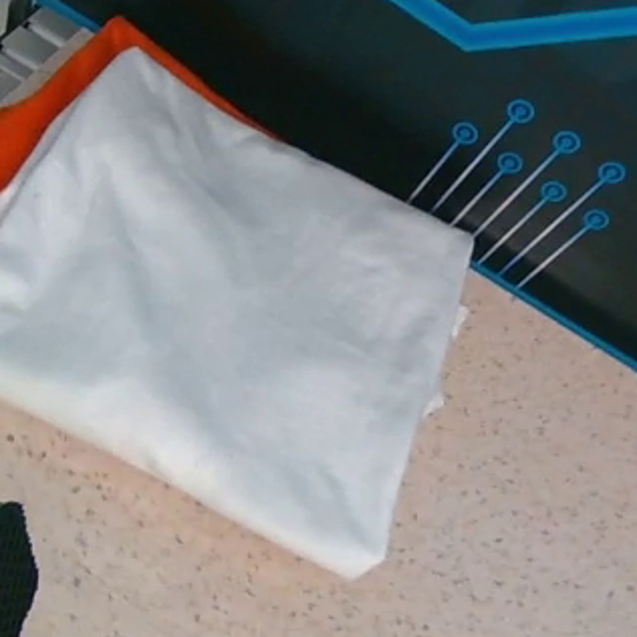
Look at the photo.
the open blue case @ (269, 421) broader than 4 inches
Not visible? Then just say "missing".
missing

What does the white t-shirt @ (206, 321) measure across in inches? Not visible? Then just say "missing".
The breadth of the white t-shirt @ (206, 321) is about 9.9 inches.

